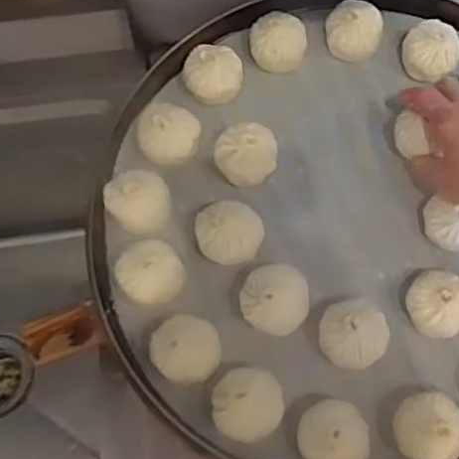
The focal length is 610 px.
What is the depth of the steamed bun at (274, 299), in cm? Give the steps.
Edge pixels: (274, 263), (274, 335)
Actual size ≈ 6.5 cm
Size in the image = 335 − 263 = 72 px
Distance = focal length × actual size ÷ size in the image = 610 × 6.5 ÷ 72 = 55.1 cm
